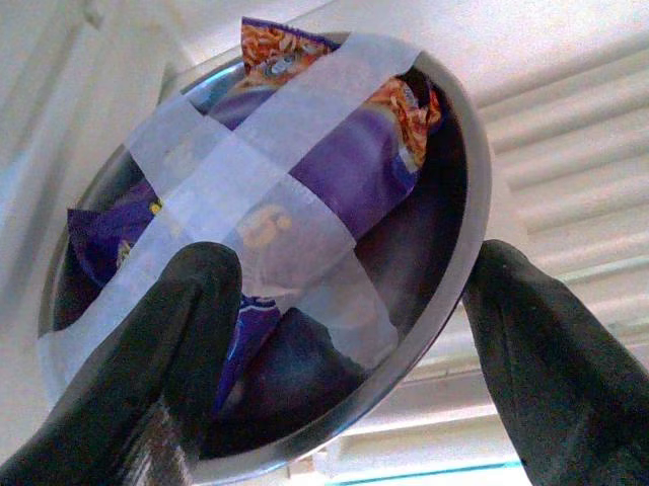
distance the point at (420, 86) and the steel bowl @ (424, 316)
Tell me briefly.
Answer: Around 8.5 centimetres, point to point.
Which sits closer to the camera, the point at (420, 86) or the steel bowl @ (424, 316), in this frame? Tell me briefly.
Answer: the steel bowl @ (424, 316)
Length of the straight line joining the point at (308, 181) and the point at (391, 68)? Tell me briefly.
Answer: 5.4 centimetres
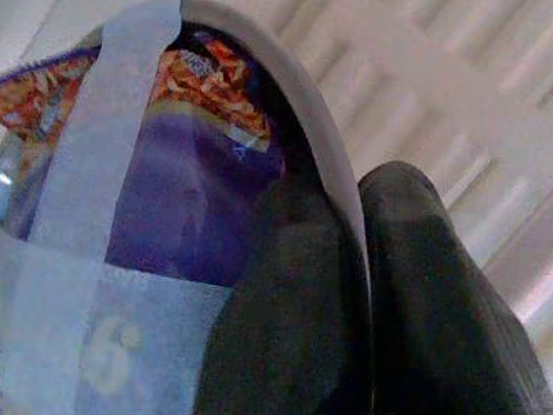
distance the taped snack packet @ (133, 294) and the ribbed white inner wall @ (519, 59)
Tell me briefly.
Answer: Around 20.1 centimetres, point to point.
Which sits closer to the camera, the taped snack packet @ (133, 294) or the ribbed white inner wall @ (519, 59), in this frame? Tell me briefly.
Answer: the taped snack packet
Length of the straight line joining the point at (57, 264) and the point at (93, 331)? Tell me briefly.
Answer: 1.4 centimetres
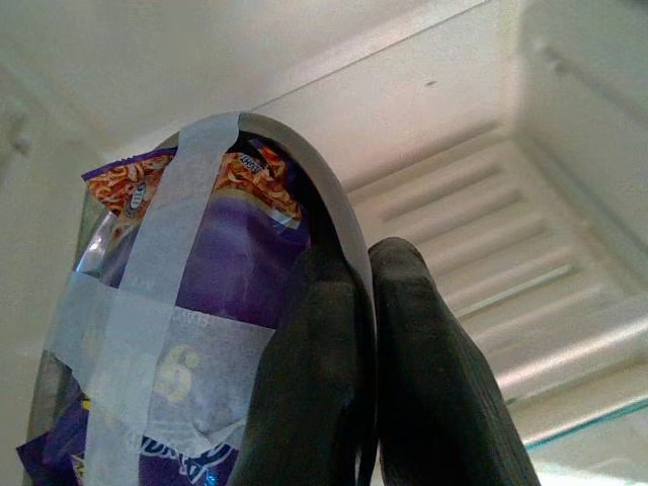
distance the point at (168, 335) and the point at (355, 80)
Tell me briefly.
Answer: Around 25.8 centimetres, point to point.
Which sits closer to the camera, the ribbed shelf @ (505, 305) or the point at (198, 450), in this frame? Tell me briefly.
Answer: the point at (198, 450)
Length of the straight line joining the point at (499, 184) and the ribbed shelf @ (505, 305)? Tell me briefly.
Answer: 11.5 centimetres
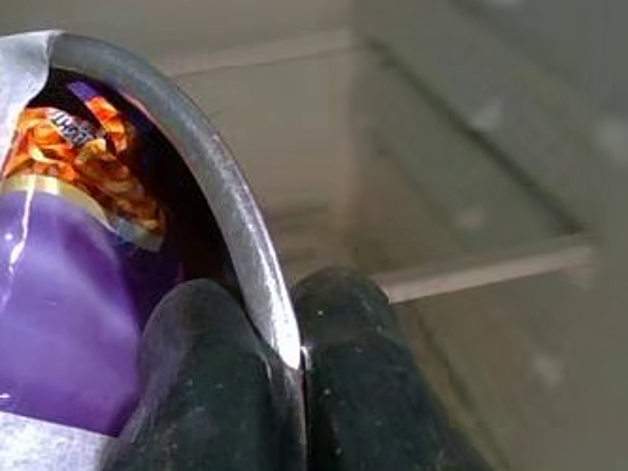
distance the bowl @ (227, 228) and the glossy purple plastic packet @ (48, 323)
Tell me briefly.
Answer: Around 3.1 centimetres, point to point.
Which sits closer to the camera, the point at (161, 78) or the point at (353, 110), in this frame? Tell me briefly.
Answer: the point at (161, 78)
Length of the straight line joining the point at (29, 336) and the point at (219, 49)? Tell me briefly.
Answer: 39.1 centimetres
